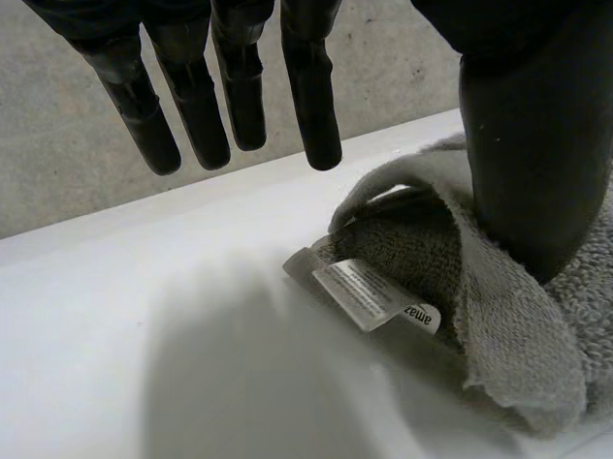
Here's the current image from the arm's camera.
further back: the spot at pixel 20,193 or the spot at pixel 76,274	spot at pixel 20,193
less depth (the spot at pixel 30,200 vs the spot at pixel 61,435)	spot at pixel 61,435
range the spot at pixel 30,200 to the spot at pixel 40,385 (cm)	37.8
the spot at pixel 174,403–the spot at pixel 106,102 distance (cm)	45.2
